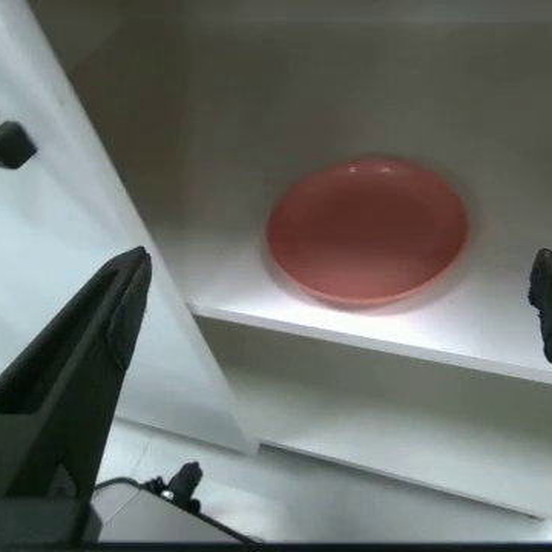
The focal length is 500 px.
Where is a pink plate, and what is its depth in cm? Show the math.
Pixel: (367, 224)
Edge pixels: (273, 256), (463, 208)
Size in pixels = sqrt((463 - 273)^2 + (256 - 208)^2) = 196 px
Real size: about 15.6 cm
Depth = focal length * real size / size in pixels = 500 * 15.6 / 196 = 39.8 cm
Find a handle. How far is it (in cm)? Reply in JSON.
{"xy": [6, 143], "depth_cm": 26.1}
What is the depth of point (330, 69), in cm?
57.1
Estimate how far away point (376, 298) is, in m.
0.365
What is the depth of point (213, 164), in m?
0.502
